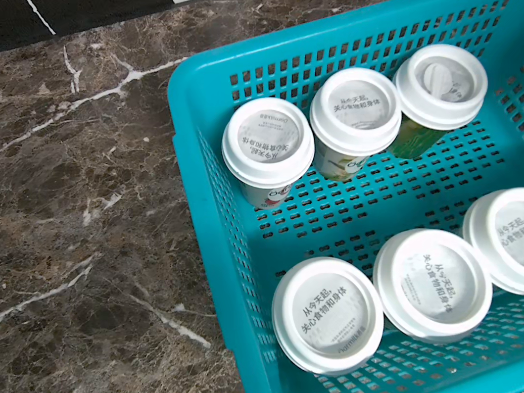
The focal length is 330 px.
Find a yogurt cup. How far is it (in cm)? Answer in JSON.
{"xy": [268, 138], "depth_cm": 26.3}
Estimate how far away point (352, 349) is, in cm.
20.7
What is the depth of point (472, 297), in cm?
21.4
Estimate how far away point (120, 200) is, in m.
0.332
